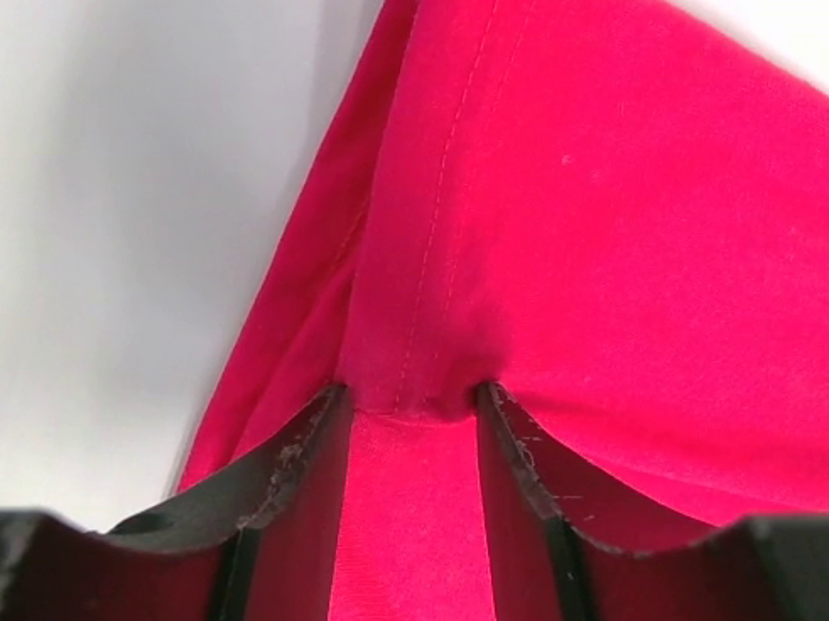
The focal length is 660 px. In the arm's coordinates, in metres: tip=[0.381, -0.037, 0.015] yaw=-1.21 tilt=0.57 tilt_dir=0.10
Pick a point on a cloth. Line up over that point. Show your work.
Cloth: at (573, 199)
Going straight down, the gripper lands at: (407, 400)
Offset right in the picture ~ 0.035 m
Offset up in the picture ~ 0.045 m
Picture right, in the arm's axes = (cos(yaw), sin(yaw)) = (cos(-1.21), sin(-1.21)) = (0.353, -0.936)
Picture up, in the arm's axes = (-sin(yaw), cos(yaw)) = (0.936, 0.353)
Move = offset right * picture right + offset up * picture up = 0.035 * (0.353, -0.936) + 0.045 * (0.936, 0.353) = (0.054, -0.017) m
New position = tip + move = (0.381, -0.037) + (0.054, -0.017) = (0.435, -0.054) m
Distance to move = sqrt(0.054**2 + (-0.017)**2) = 0.057 m
Lined up to begin with (within 0.02 m)? 0.057 >= 0.02, so no
